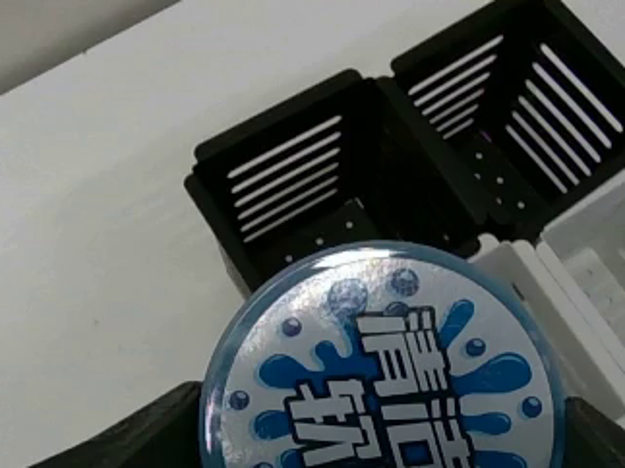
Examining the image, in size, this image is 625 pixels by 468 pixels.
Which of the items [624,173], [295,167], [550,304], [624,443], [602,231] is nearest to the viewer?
[624,443]

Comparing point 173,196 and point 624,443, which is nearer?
point 624,443

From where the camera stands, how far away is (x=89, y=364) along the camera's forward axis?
1.179ft

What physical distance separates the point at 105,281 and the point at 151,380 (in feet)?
0.177

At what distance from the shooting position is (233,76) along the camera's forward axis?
421mm

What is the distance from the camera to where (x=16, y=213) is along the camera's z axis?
38.9 cm

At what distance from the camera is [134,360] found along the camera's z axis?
1.181 feet

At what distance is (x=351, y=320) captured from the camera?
12.7 centimetres

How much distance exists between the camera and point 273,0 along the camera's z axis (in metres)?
0.440

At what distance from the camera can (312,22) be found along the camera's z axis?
43.5cm

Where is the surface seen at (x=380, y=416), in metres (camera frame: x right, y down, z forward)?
(0.011, 0.030, 0.123)

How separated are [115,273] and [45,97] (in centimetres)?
10.3

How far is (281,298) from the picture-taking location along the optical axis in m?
0.128

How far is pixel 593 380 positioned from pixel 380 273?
16.3 cm

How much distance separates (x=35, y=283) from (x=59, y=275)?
11 mm

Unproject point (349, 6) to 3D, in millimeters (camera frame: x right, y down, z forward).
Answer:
(22, -125, 440)

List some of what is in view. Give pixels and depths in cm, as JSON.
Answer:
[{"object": "blue round roll", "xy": [378, 422], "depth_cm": 12.3}]

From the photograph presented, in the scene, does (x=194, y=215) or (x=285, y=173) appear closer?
(x=285, y=173)
